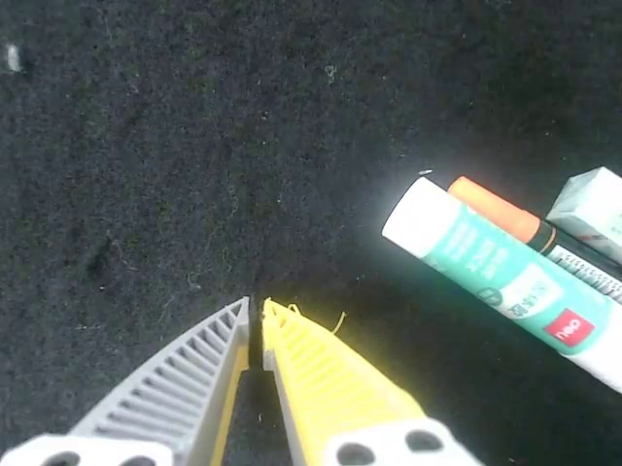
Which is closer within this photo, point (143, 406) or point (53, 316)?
point (143, 406)

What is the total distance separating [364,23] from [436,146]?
46 millimetres

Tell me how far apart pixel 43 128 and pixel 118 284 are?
0.057 meters

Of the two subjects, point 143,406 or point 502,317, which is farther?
point 502,317

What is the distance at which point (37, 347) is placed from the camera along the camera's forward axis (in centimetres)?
14.0

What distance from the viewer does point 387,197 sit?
0.440 feet

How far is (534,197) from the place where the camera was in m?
0.132

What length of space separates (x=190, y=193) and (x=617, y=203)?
0.409ft

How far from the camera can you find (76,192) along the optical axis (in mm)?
141

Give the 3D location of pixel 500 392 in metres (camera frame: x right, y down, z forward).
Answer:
(0.058, 0.049, 0.130)

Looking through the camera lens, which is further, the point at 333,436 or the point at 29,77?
the point at 29,77

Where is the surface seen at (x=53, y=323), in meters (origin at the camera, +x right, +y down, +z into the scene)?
(-0.077, 0.030, 0.140)

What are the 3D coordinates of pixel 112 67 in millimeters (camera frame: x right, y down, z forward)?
(-60, -51, 142)

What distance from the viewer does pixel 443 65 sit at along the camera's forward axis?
134 mm

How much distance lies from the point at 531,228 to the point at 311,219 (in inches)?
2.53

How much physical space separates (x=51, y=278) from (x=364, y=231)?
100 mm

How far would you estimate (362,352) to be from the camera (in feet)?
0.440

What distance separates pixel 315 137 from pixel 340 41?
31 mm

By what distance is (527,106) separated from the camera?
13.3 cm

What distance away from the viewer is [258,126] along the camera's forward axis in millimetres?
139

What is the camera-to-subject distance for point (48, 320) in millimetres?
140
